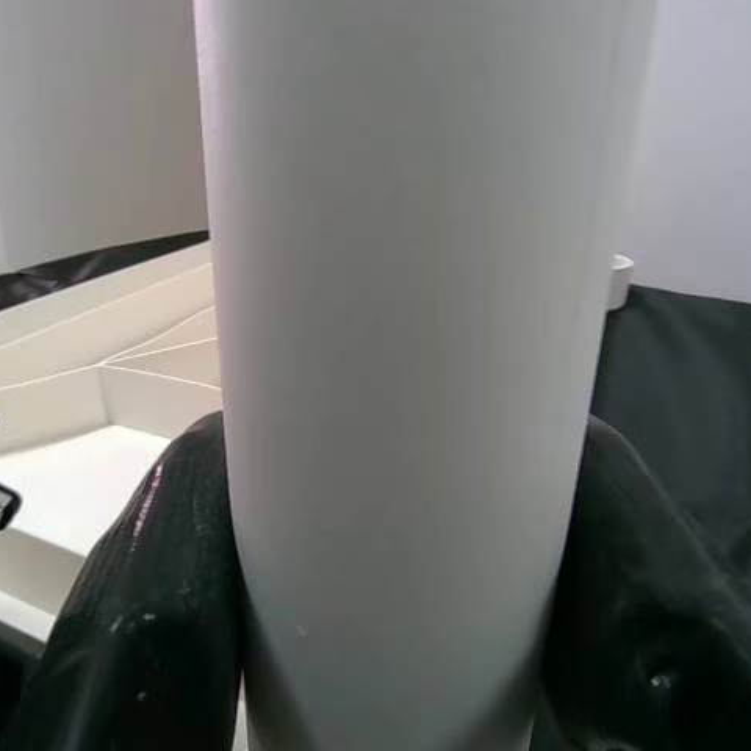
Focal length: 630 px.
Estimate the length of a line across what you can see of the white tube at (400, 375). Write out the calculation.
True span ≈ 3.5 cm
Edge pixels: (222, 375), (592, 375)
Span in the image = 592 - 222 = 370 px
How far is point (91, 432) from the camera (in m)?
0.301
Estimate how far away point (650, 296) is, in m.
0.565
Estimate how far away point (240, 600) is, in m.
0.065
